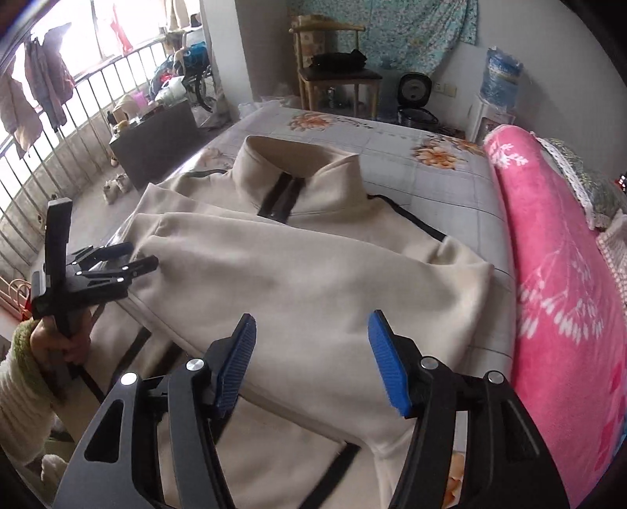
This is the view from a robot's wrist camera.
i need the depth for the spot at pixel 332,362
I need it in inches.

The spot at pixel 332,362 has a depth from the camera of 6.7 inches.

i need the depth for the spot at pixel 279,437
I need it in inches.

The spot at pixel 279,437 has a depth from the camera of 6.1 inches.

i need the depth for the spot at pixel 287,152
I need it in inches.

The spot at pixel 287,152 has a depth from the camera of 11.5 inches.

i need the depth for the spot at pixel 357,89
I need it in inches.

The spot at pixel 357,89 has a depth from the camera of 48.7 inches.

